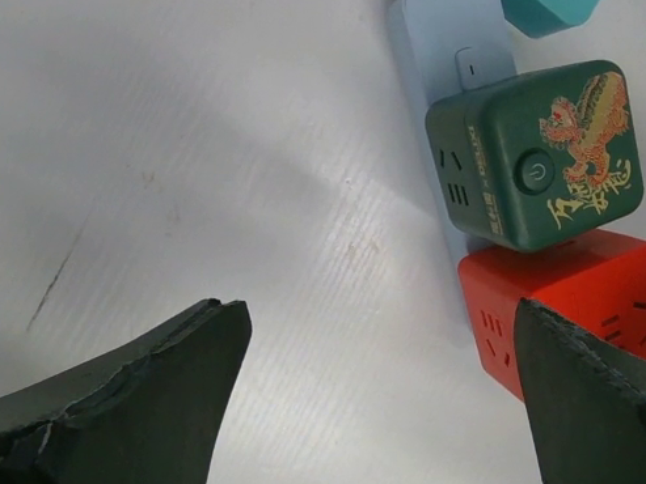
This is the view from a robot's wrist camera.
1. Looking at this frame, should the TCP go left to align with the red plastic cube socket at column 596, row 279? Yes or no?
no
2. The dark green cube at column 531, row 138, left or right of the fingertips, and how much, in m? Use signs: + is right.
0.051
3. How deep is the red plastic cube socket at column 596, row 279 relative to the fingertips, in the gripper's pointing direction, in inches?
1.7
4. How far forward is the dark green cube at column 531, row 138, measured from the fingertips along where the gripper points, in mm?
67
